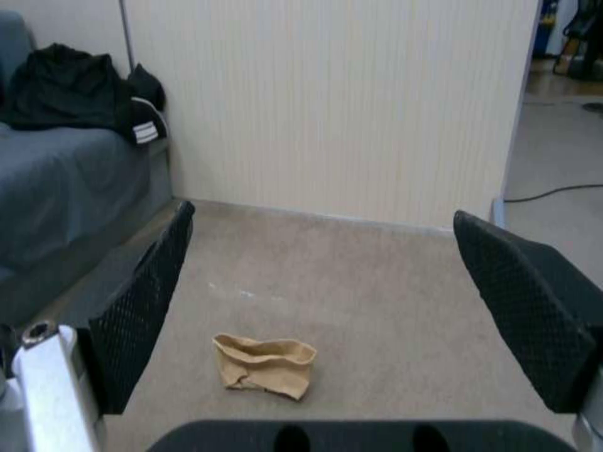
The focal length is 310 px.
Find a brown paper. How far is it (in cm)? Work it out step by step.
Pixel: (277, 366)
Edge pixels: (217, 355), (309, 372)
Span in pixels = √((309 - 217)² + (372 - 355)²) = 94 px
Real span ≈ 18.5 cm
Distance from the camera = focal length · real span / span in pixels = 310 · 18.5 / 94 = 61.0 cm
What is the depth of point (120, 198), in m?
0.96
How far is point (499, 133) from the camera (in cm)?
93.7
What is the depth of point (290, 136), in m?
1.09
